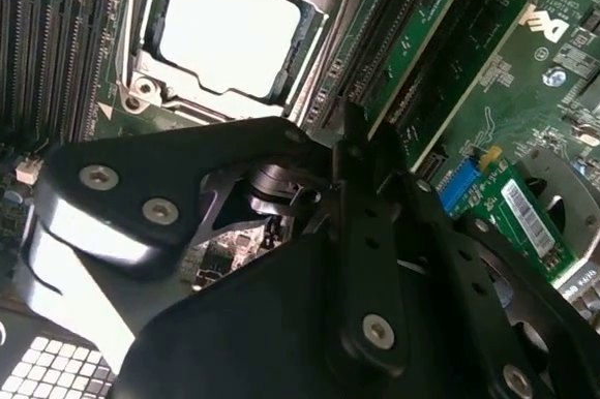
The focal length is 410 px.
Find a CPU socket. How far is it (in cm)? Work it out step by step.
Pixel: (246, 0)
Opposite edges: (129, 5), (350, 22)
Size in pixels = sqrt((350 - 129)**2 + (22 - 5)**2) = 222 px
Physical size ~ 7.9 cm
Depth = focal length * physical size / size in pixels = 410 * 7.9 / 222 = 14.6 cm
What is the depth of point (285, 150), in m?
0.110
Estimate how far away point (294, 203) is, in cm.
11.6
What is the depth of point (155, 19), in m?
0.146
